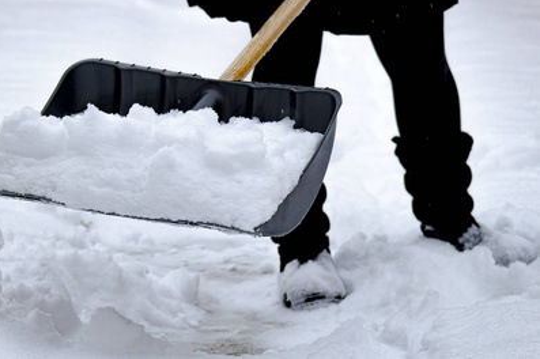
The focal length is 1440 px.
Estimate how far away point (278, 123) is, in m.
2.139
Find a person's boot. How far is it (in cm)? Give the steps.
Pixel: (309, 263)
Endpoints: (306, 308), (321, 186)
Size in the image = sqrt((321 - 306)^2 + (308 - 186)^2) = 123 px
Real size: about 20.4 cm
Distance from the camera = focal length * real size / size in the image = 1440 * 20.4 / 123 = 238.8 cm
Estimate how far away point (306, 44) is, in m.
2.369
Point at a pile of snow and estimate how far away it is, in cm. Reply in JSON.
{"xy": [150, 165], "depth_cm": 191.6}
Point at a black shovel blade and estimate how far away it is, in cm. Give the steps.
Pixel: (204, 94)
Endpoints: (57, 86), (329, 148)
Size in the image = sqrt((329 - 57)^2 + (148 - 86)^2) = 279 px
Real size: about 42.4 cm
Distance from the camera = focal length * real size / size in the image = 1440 * 42.4 / 279 = 218.8 cm
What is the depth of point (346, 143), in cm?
319.2
